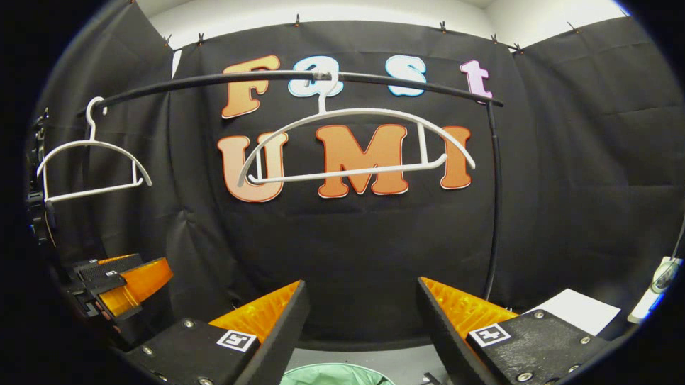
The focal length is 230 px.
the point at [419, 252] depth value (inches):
34.3
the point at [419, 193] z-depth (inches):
33.8
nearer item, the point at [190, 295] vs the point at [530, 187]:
point at [190, 295]
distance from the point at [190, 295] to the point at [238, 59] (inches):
50.9
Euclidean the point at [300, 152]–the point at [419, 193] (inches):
20.3
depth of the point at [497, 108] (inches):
35.9
